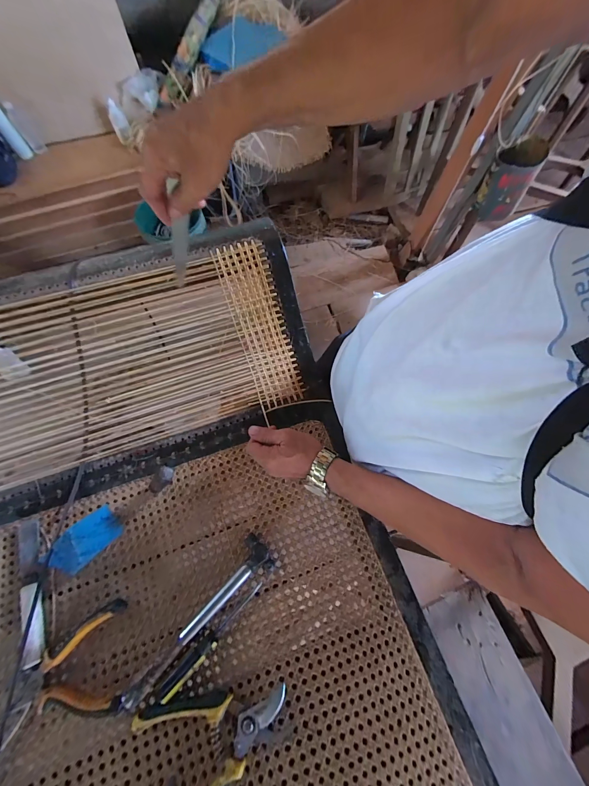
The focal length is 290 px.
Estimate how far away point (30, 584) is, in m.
0.400
